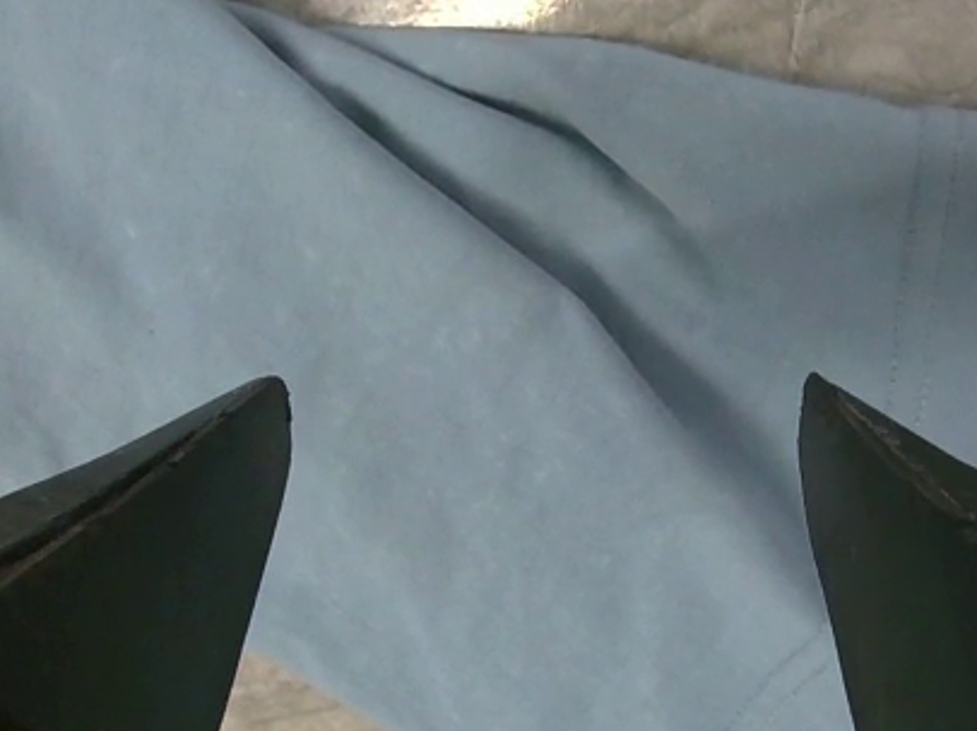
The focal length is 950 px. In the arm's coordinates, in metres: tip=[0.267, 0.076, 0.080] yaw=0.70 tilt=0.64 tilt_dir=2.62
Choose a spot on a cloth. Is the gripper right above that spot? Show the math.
Cloth: pixel (545, 277)
Spot straight below the gripper: (633, 284)
Offset right in the picture: about -0.021 m
Offset up in the picture: about 0.000 m
Picture right, in the arm's axes = (cos(yaw), sin(yaw)) = (cos(0.70), sin(0.70)) = (0.765, 0.644)
Picture up, in the arm's axes = (-sin(yaw), cos(yaw)) = (-0.644, 0.765)
Move = offset right * picture right + offset up * picture up = -0.021 * (0.765, 0.644) + 0.000 * (-0.644, 0.765) = (-0.016, -0.014) m
Goal = tip + move = (0.267, 0.076) + (-0.016, -0.014) = (0.251, 0.062) m
Distance to move = sqrt((-0.016)^2 + (-0.014)^2) = 0.021 m
Lined up (within 0.02 m)? 0.021 >= 0.02, so no
